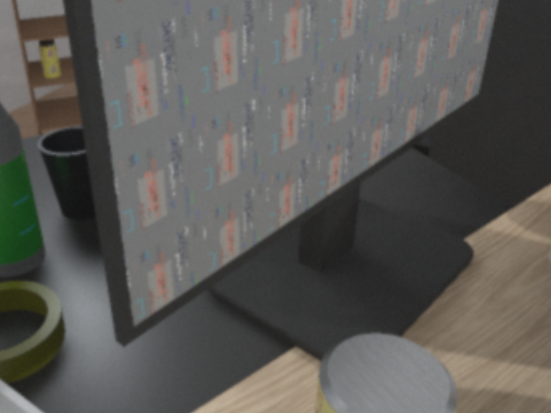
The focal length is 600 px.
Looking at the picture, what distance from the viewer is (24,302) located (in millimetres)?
504

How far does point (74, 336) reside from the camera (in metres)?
0.484

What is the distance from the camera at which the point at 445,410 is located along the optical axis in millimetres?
288

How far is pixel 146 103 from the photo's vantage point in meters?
0.299

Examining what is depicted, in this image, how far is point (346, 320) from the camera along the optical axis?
500 millimetres

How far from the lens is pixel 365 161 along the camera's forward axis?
52.1 centimetres

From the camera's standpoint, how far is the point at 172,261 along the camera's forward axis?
1.181 ft

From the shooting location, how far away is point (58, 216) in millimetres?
639

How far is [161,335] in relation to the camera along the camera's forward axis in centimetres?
49.1

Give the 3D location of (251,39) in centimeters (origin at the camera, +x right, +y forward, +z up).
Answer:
(-1.5, 34.7, 9.7)
